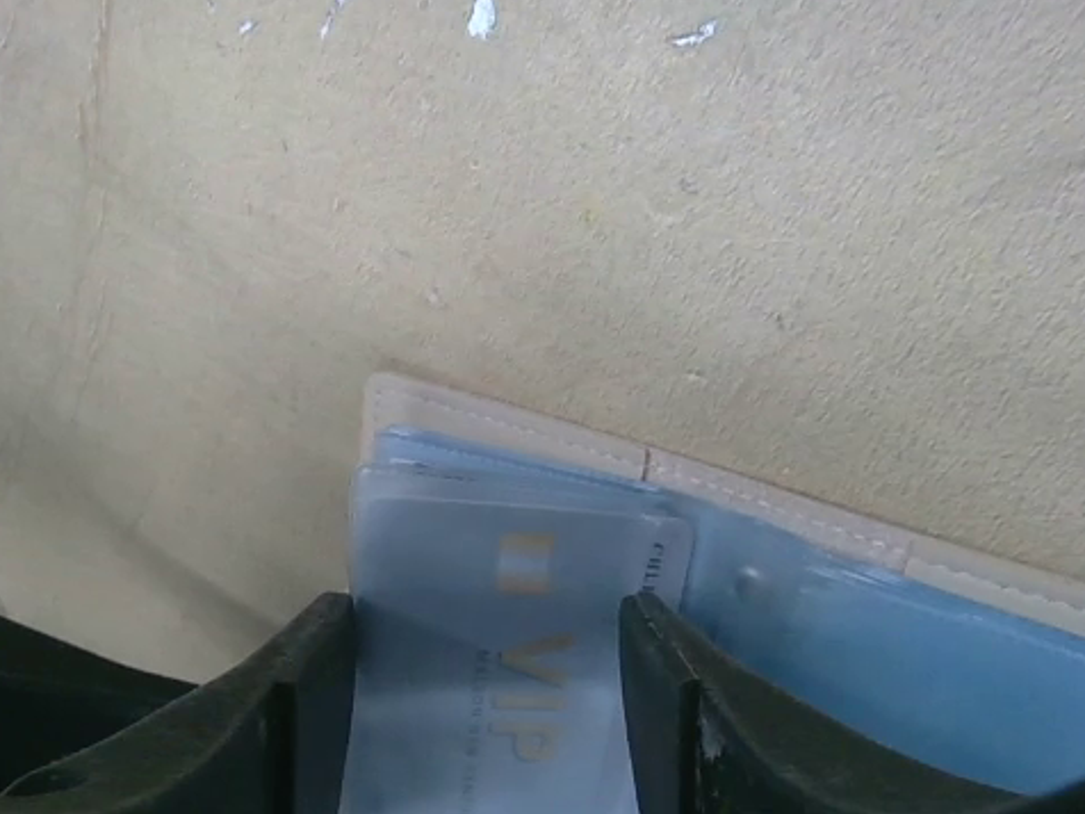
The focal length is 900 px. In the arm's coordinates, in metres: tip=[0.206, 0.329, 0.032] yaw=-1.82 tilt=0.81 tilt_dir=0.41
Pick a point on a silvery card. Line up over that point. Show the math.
Silvery card: pixel (504, 710)
Going straight down, the gripper lands at: (492, 609)
Offset right in the image ≈ 0.001 m
Offset up in the image ≈ -0.019 m
Image right, in the arm's axes = (cos(yaw), sin(yaw)) = (cos(-1.82), sin(-1.82)) = (-0.247, -0.969)
Image up, in the arm's axes = (-sin(yaw), cos(yaw)) = (0.969, -0.247)
Move = offset right × image right + offset up × image up = 0.001 × (-0.247, -0.969) + (-0.019) × (0.969, -0.247) = (-0.019, 0.004) m
New position = tip + move = (0.206, 0.329) + (-0.019, 0.004) = (0.187, 0.333) m
Distance to move = √((-0.019)² + 0.004²) = 0.019 m
Lined up before the move (within 0.02 m)? 0.019 < 0.02, so yes
